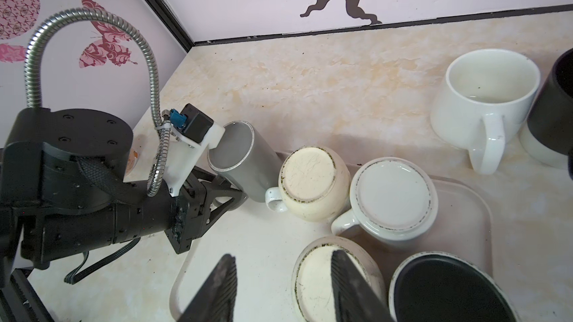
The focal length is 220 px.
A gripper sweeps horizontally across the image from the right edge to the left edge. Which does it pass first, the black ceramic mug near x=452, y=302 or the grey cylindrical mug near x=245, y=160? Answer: the black ceramic mug
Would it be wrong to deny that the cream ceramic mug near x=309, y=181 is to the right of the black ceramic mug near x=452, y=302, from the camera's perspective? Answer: no
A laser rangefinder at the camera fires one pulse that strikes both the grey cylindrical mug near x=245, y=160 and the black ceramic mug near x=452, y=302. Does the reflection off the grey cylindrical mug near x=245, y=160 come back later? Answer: yes
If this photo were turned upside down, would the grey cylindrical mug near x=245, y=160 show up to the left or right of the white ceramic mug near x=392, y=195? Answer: right
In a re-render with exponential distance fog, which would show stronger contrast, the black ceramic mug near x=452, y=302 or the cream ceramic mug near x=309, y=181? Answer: the black ceramic mug
